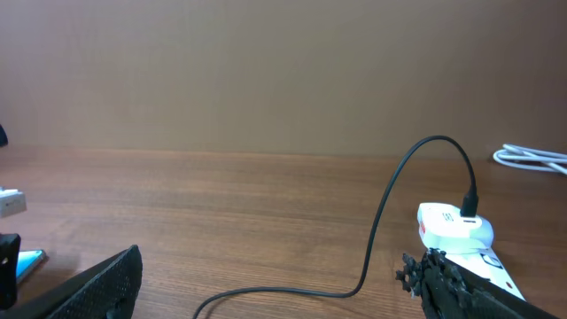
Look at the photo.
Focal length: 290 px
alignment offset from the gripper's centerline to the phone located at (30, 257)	left: 31.8 cm, down: 19.2 cm
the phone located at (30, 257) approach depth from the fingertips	20.2 cm
